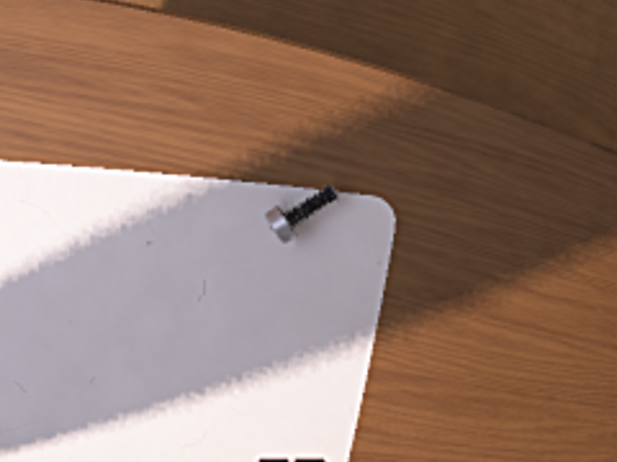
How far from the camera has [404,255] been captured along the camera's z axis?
25.8 centimetres

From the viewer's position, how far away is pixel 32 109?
0.22 m

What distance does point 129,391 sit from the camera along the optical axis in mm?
259

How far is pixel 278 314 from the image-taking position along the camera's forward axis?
0.846 feet

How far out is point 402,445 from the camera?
28.5cm

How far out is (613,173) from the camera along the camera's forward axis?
26.1cm

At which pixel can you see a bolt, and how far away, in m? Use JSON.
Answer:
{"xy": [296, 211], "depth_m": 0.237}

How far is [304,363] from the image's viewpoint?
0.27 meters

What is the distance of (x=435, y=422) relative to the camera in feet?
0.93
